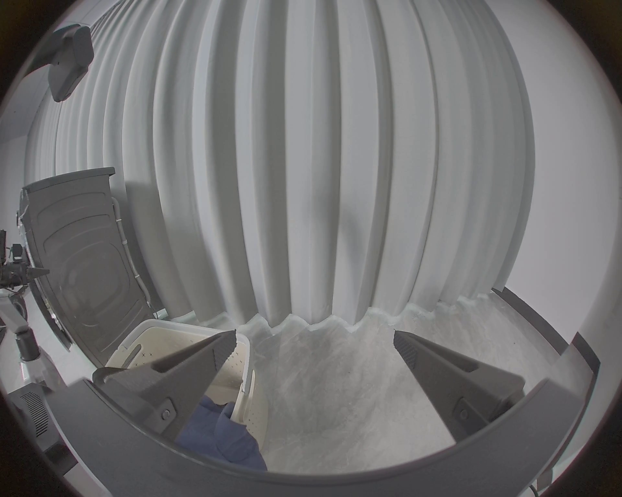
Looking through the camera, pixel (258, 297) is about 76.5 cm away.
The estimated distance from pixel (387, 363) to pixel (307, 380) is 33.8 cm.
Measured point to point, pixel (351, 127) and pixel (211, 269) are 84.0 cm apart.
